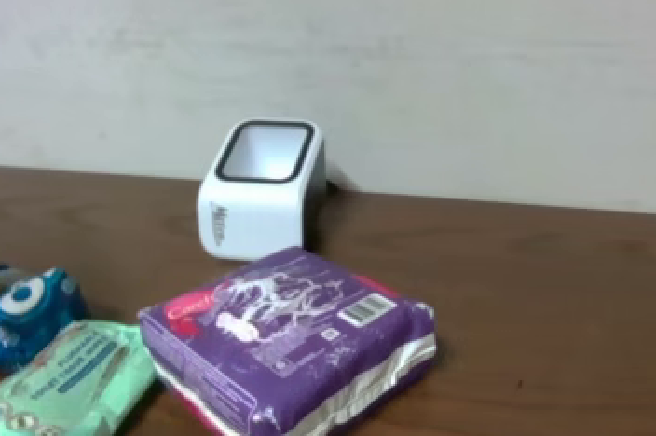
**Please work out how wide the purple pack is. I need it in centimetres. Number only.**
12.0

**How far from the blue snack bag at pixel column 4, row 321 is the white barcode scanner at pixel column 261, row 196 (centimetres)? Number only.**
19.4

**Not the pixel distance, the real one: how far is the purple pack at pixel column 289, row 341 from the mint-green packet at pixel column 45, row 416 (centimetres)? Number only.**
13.0

